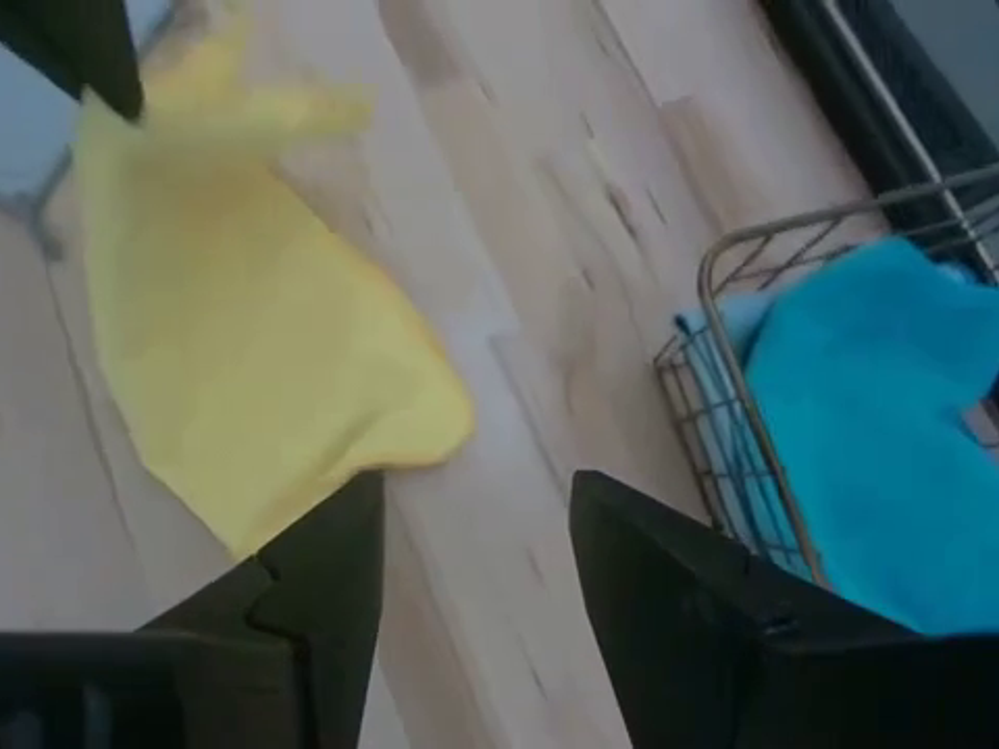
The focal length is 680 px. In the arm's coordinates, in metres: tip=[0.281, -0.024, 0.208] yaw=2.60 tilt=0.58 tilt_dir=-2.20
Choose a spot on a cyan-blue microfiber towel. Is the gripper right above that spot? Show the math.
Cyan-blue microfiber towel: pixel (885, 342)
Going straight down, the gripper lands at: (408, 517)
Gap right in the picture: about 0.202 m
Gap up in the picture: about 0.074 m
Picture right, in the arm's axes = (cos(yaw), sin(yaw)) = (cos(2.60), sin(2.60)) = (-0.857, 0.516)
Picture up, in the arm's axes = (-sin(yaw), cos(yaw)) = (-0.516, -0.857)
Move = gap right * picture right + gap up * picture up = 0.202 * (-0.857, 0.516) + 0.074 * (-0.516, -0.857) = (-0.211, 0.041) m
Goal = tip + move = (0.281, -0.024) + (-0.211, 0.041) = (0.070, 0.017) m
Distance to move = sqrt((-0.211)^2 + 0.041^2) = 0.215 m
Lined up (within 0.02 m)? 0.215 >= 0.02, so no
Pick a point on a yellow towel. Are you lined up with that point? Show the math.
Yellow towel: pixel (284, 383)
Going straight down, the gripper lands at: (408, 517)
Gap right in the picture: about -0.063 m
Gap up in the picture: about 0.064 m
Picture right, in the arm's axes = (cos(yaw), sin(yaw)) = (cos(2.60), sin(2.60)) = (-0.857, 0.516)
Picture up, in the arm's axes = (-sin(yaw), cos(yaw)) = (-0.516, -0.857)
Move = gap right * picture right + gap up * picture up = -0.063 * (-0.857, 0.516) + 0.064 * (-0.516, -0.857) = (0.021, -0.087) m
Goal = tip + move = (0.281, -0.024) + (0.021, -0.087) = (0.302, -0.111) m
Distance to move = sqrt(0.021^2 + (-0.087)^2) = 0.089 m
Lined up (within 0.02 m)? 0.089 >= 0.02, so no
